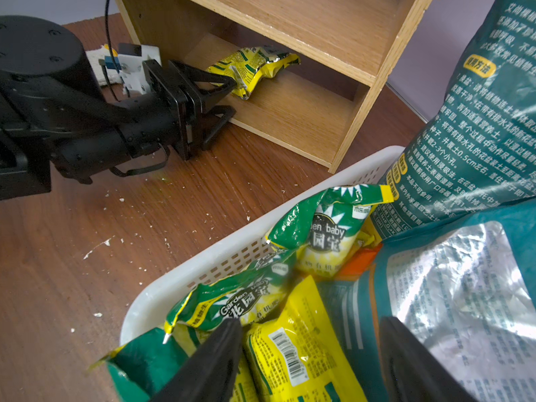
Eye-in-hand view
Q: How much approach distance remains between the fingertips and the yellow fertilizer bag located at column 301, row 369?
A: 0.032 metres.
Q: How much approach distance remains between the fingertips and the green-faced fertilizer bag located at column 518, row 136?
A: 0.091 metres.
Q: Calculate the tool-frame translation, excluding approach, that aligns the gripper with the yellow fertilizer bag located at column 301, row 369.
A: 0.004 metres right, 0.085 metres down.
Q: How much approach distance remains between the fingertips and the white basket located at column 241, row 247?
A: 0.111 metres.
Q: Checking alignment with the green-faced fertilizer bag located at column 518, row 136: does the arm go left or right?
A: Right.
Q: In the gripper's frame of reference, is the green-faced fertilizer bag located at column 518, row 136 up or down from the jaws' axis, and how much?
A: 0.057 metres up.
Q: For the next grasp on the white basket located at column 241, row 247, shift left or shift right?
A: Left.
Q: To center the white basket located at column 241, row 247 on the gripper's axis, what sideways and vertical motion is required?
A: 0.053 metres left, 0.046 metres down.
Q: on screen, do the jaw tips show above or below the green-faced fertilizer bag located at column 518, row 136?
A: Below.
